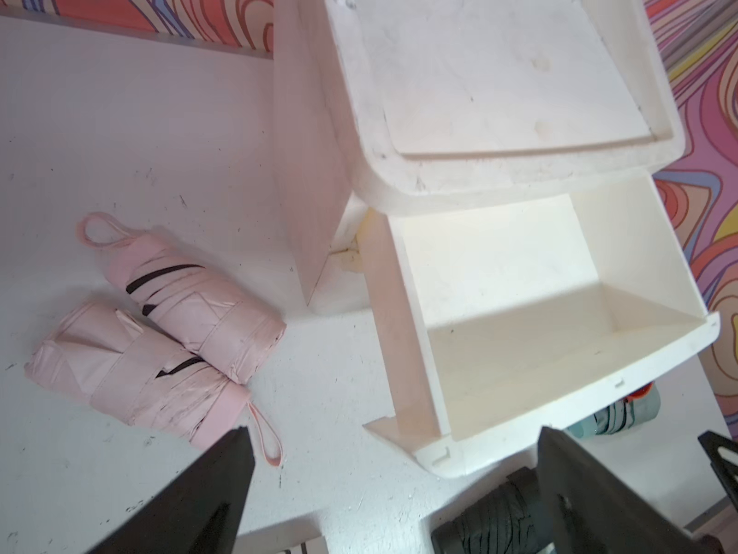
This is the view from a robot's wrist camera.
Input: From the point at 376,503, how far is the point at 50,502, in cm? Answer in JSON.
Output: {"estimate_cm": 26.5}
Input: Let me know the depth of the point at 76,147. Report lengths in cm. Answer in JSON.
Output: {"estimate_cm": 34.0}
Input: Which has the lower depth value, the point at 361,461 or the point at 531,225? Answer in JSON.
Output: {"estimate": "point at 531,225"}
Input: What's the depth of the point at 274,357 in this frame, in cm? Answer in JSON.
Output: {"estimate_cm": 33.3}
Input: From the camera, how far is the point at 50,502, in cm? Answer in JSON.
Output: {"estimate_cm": 26.1}
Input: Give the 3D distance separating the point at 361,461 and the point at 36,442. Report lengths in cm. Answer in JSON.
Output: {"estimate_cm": 26.8}
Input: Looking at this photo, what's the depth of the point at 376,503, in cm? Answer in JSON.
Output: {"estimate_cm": 31.8}
